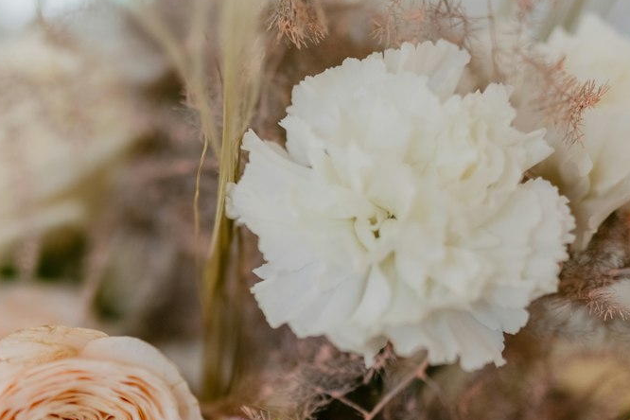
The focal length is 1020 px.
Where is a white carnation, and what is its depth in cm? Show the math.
Position in the image: (401, 211)
Edges: (248, 134), (543, 293)
Size in pixels = sqrt((543 - 248)^2 + (293 - 134)^2) = 335 px
Physical size: about 6.9 cm
Distance from the camera = focal length * physical size / size in pixels = 1020 * 6.9 / 335 = 21.0 cm
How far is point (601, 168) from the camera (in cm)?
22.9
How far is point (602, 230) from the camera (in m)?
0.240
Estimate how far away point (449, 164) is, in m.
0.206
